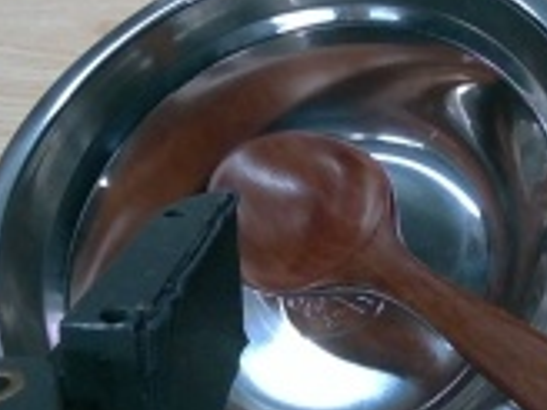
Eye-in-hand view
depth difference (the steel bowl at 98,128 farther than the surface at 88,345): 110 mm
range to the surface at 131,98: 185 mm
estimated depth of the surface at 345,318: 165 mm
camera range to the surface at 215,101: 191 mm
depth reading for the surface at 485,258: 162 mm
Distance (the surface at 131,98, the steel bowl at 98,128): 11 mm
